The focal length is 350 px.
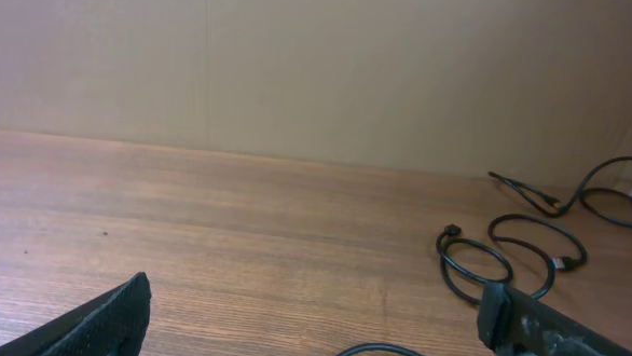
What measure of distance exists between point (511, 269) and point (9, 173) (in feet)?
2.283

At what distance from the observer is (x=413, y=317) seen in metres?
0.335

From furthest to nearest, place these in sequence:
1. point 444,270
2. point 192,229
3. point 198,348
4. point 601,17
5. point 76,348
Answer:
point 601,17, point 192,229, point 444,270, point 198,348, point 76,348

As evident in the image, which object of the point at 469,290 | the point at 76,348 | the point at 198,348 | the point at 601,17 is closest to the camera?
the point at 76,348

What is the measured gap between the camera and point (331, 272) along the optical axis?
1.255 feet

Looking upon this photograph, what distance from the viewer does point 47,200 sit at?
46.0cm

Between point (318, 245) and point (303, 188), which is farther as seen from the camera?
point (303, 188)

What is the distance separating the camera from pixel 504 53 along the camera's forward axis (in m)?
0.540

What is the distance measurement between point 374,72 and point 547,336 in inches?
21.23

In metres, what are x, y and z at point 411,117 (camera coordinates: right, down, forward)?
(0.164, -0.105, 0.597)

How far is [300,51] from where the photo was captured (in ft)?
1.840

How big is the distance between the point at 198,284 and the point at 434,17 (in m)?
0.492

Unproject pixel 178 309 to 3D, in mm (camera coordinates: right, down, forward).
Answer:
(-125, 120, 322)

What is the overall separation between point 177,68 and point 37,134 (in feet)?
1.019

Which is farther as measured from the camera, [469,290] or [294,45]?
[294,45]

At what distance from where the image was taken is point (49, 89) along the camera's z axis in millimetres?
619

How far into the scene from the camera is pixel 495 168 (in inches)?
24.72

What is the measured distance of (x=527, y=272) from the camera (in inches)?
16.05

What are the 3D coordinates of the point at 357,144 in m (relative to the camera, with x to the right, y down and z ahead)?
(0.075, -0.061, 0.625)

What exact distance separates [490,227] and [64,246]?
0.530 m

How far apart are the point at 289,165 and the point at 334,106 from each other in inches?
5.13

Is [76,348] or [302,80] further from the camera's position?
[302,80]

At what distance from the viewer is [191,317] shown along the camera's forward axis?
0.314 meters
